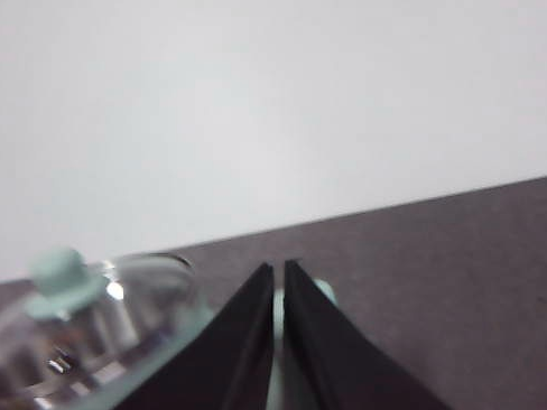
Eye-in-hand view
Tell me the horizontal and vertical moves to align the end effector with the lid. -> Left 115 mm; down 139 mm
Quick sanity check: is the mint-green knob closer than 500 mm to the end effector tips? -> Yep
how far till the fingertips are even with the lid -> 158 mm
